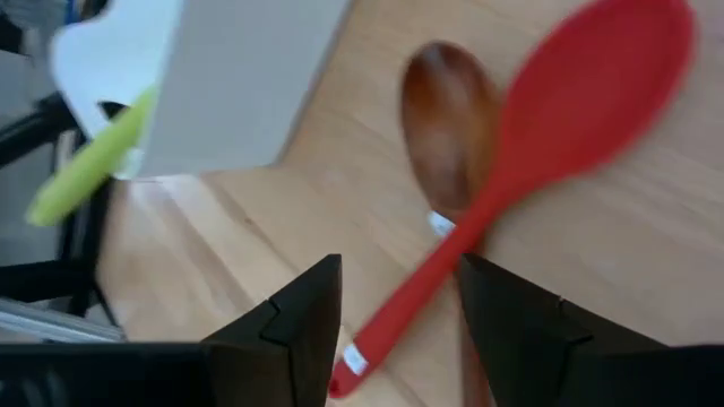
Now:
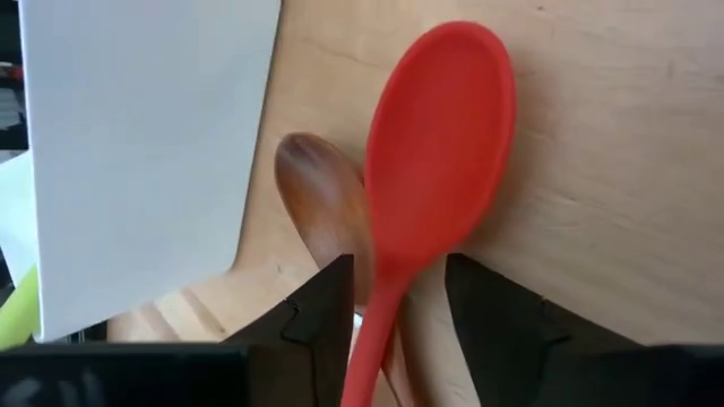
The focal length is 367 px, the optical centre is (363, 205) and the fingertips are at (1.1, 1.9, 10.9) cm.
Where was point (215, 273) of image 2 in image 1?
[252, 165]
